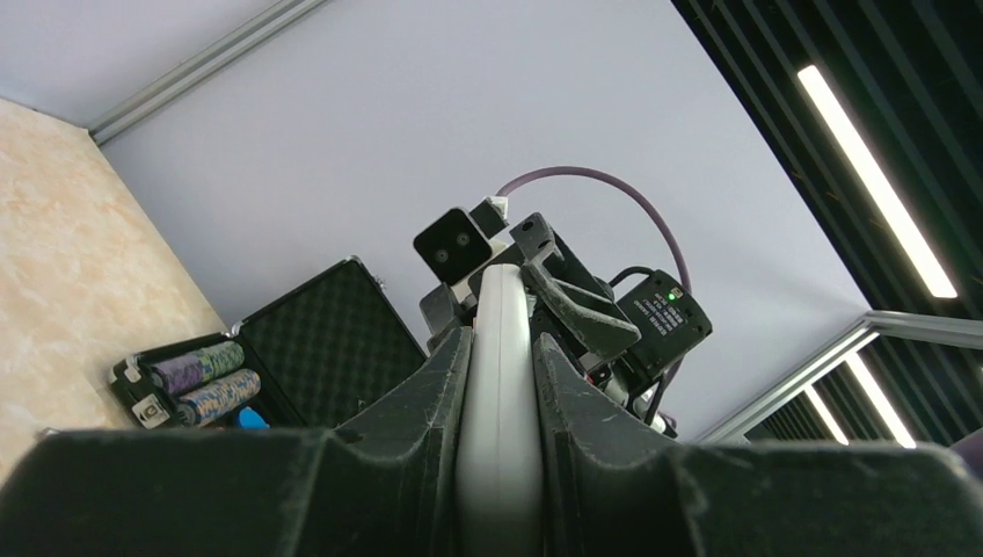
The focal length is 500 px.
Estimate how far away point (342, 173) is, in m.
0.851
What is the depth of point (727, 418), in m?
0.909
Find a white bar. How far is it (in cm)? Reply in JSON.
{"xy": [905, 231], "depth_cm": 207.3}
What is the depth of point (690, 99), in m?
0.891
